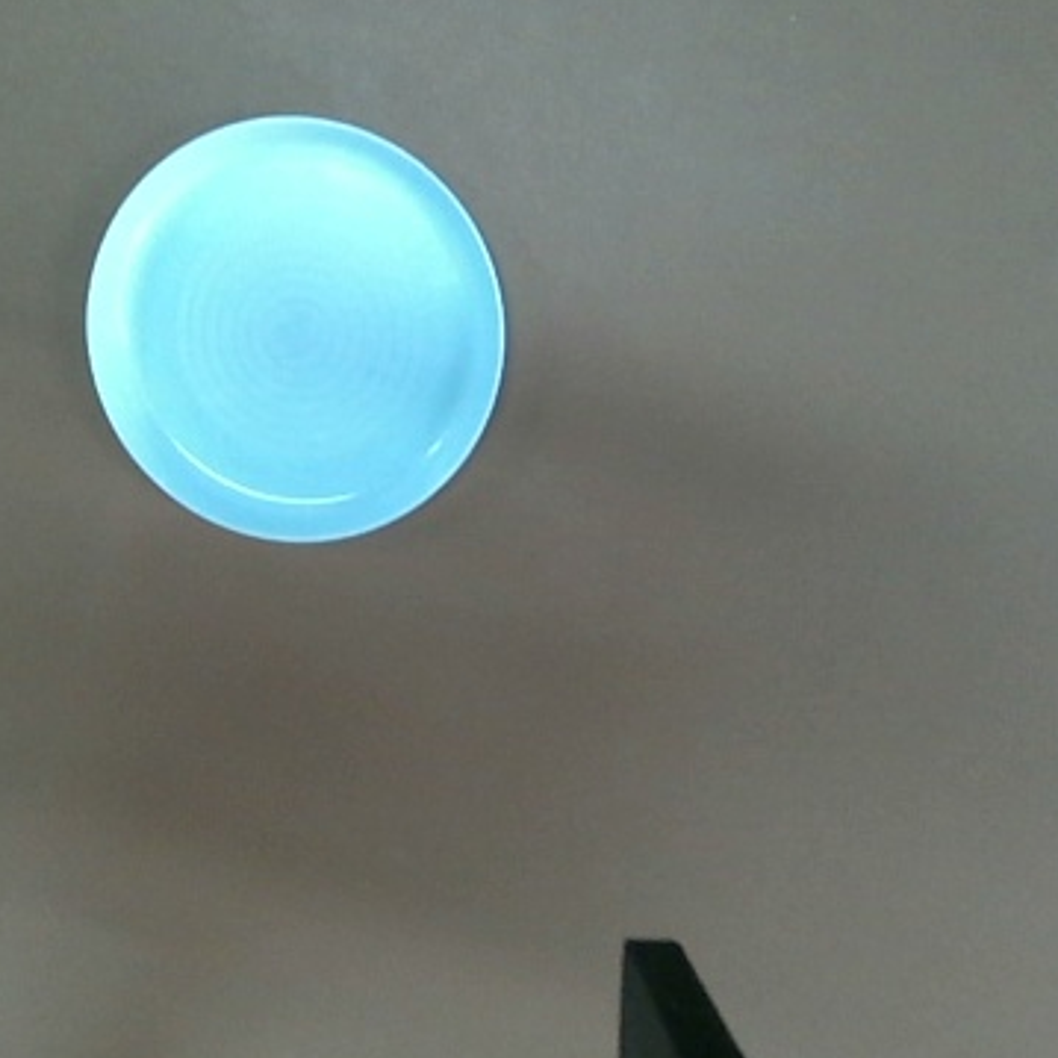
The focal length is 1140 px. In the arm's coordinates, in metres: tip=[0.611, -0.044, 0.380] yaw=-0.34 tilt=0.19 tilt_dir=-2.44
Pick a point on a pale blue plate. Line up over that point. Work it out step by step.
Pale blue plate: at (296, 299)
Going straight down, the gripper lands at: (419, 456)
Error right in the picture ≈ -0.056 m
Error up in the picture ≈ 0.070 m
Picture right, in the arm's axes = (cos(yaw), sin(yaw)) = (cos(-0.34), sin(-0.34)) = (0.943, -0.333)
Picture up, in the arm's axes = (-sin(yaw), cos(yaw)) = (0.333, 0.943)
Move = error right · picture right + error up · picture up = -0.056 · (0.943, -0.333) + 0.070 · (0.333, 0.943) = (-0.029, 0.085) m
Target = tip + move = (0.611, -0.044) + (-0.029, 0.085) = (0.582, 0.041) m
Length of the move = √((-0.029)² + 0.085²) = 0.090 m
Lined up already (within 0.02 m)? 0.090 ≥ 0.02, so no
